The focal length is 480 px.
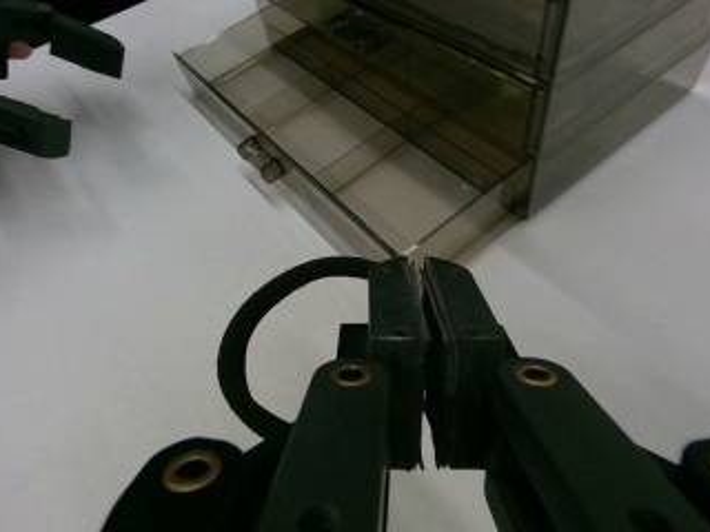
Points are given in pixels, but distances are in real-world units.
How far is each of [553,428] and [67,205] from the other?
0.996 feet

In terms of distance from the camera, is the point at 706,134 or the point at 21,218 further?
the point at 21,218

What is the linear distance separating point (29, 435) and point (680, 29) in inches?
12.58

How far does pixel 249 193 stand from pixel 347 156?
0.187 feet

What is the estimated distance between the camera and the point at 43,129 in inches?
9.21

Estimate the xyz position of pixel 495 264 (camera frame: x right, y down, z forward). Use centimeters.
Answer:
(6.2, 0.0, 21.0)

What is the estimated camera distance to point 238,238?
247mm

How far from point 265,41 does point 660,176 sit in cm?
26.1

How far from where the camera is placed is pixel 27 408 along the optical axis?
0.684ft

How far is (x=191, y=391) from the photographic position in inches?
7.89

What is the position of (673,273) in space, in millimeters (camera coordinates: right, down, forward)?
(132, 3, 193)

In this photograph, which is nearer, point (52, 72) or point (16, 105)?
point (16, 105)

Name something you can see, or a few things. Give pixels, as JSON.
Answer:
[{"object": "black ring", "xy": [271, 333]}]

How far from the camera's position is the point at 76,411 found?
0.204 metres

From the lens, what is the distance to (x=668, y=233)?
20.4 centimetres

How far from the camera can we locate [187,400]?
198mm

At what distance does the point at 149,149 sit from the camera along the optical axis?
0.998 feet
